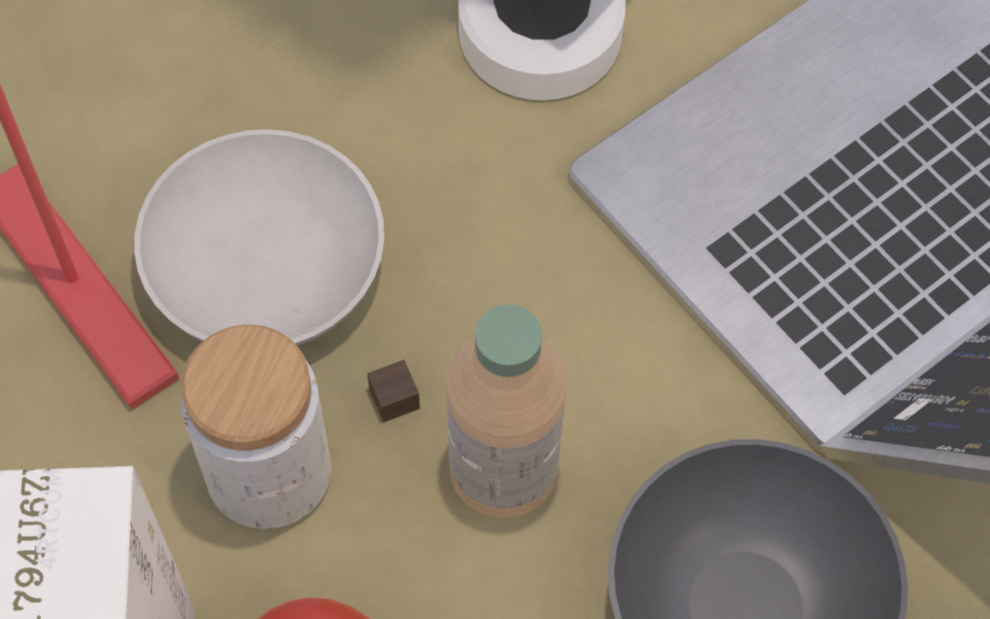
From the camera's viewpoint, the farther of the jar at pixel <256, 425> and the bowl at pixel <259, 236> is the bowl.
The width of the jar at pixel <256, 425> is 62mm.
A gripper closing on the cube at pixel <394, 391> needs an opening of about 23mm.
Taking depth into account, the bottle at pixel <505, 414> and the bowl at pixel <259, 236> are 238mm apart.
